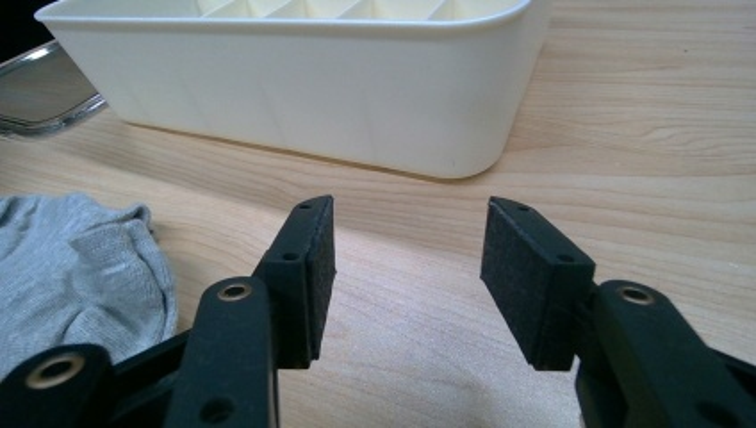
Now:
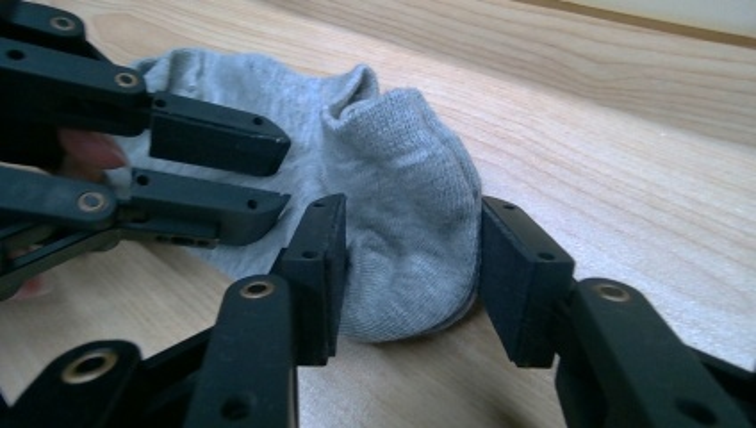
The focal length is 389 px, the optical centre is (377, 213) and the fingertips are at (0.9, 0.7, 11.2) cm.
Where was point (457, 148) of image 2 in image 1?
[153, 261]
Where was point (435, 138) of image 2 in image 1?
[134, 255]
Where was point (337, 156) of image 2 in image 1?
[73, 263]
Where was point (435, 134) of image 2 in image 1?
[135, 252]
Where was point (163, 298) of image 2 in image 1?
out of view
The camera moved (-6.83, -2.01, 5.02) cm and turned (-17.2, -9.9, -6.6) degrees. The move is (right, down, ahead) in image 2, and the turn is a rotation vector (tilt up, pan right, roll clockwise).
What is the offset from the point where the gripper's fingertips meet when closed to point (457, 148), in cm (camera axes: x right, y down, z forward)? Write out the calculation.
Match in image 1: (153, 261)
Lens distortion: small
Corrected for the turn = (153, 261) rotated by (17.2, 9.9, 6.6) degrees = (235, 123)
Parallax in x = 235 − 457 = -222 px
Pixels from centre = 235 − 377 = -142 px
Depth = (focal length × move right − pixels from centre × move ahead) ÷ parallax = (389 × (-6.83) − (-142) × 5.02) ÷ (-222) = (-2656.87 − (-712.84)) ÷ (-222) = -1944.03 ÷ (-222) = 8.8 cm
Right of the camera = (x − centre x) × depth ÷ focal length = (457 − 377) × 8.8 ÷ 389 = 1.8 cm
Down from the camera = (y − centre y) × depth ÷ focal length = (148 − 213) × 8.8 ÷ 389 = -1.5 cm
Offset = (right, down, depth) − fingertips = (1.8, -1.5, 8.8) − (0.9, 0.7, 11.2) = (0.9, -2.2, -2.4) cm
If I closed now, would that point be between the fingertips? no
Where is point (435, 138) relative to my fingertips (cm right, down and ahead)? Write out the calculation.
Match in image 1: (134, 255)
Lens distortion: small
Corrected for the turn = (134, 255) rotated by (17.2, 9.9, 6.6) degrees = (219, 116)
Parallax in x = 219 − 435 = -216 px
Pixels from centre = 219 − 377 = -158 px
Depth = (focal length × move right − pixels from centre × move ahead) ÷ parallax = (389 × (-6.83) − (-158) × 5.02) ÷ (-216) = (-2656.87 − (-793.16)) ÷ (-216) = -1863.71 ÷ (-216) = 8.6 cm
Right of the camera = (x − centre x) × depth ÷ focal length = (435 − 377) × 8.6 ÷ 389 = 1.3 cm
Down from the camera = (y − centre y) × depth ÷ focal length = (138 − 213) × 8.6 ÷ 389 = -1.7 cm
Offset = (right, down, depth) − fingertips = (1.3, -1.7, 8.6) − (0.9, 0.7, 11.2) = (0.4, -2.4, -2.6) cm
If I closed now, would that point be between the fingertips? no
